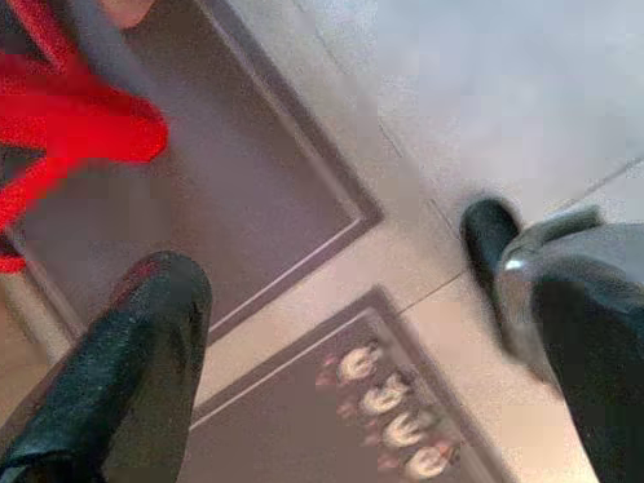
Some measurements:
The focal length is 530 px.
the spot at pixel [49, 277] vs the spot at pixel [603, 61] farther	spot at pixel [49, 277]
the brown doormat at [299, 468] range from camera (cm)	72
the spot at pixel [207, 158] distance from viewpoint (cm)	69
depth at the spot at pixel [507, 411] (cm)	65
distance camera to the spot at pixel [419, 284] (cm)	66
depth of the spot at pixel [472, 373] (cm)	66
range to the spot at pixel [495, 22] (cm)	61
